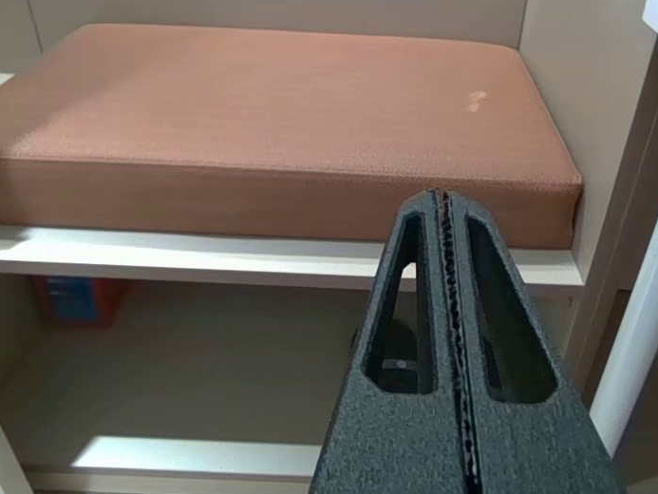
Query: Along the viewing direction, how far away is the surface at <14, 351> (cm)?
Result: 93.5 centimeters
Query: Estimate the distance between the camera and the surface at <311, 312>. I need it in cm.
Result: 103.7 centimeters
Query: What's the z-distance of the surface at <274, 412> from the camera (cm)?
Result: 89.4 centimeters
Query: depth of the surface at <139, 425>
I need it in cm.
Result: 87.9 centimeters
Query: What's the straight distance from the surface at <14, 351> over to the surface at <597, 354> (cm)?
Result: 80.6 centimeters
